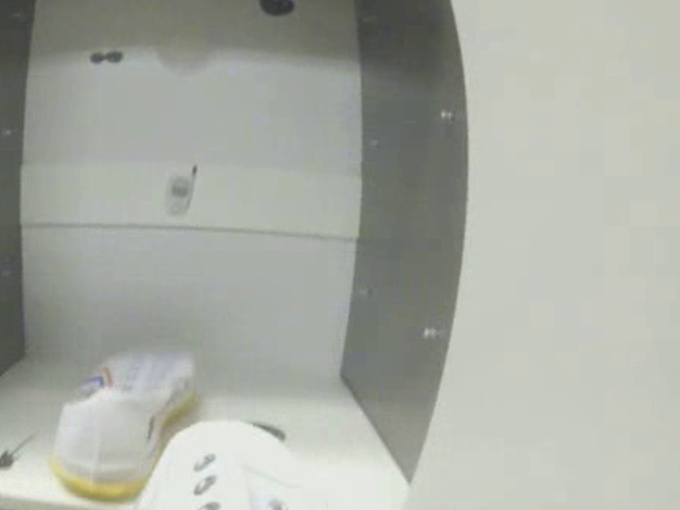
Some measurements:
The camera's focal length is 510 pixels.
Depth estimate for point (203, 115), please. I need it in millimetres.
approx. 510 millimetres
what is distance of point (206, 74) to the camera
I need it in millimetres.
approx. 508 millimetres
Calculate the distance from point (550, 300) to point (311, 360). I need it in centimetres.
approx. 38.6 centimetres
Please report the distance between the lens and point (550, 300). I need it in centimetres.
approx. 19.8 centimetres
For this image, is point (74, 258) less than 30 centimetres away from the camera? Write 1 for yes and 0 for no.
0
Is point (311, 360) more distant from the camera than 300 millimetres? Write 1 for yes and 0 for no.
1
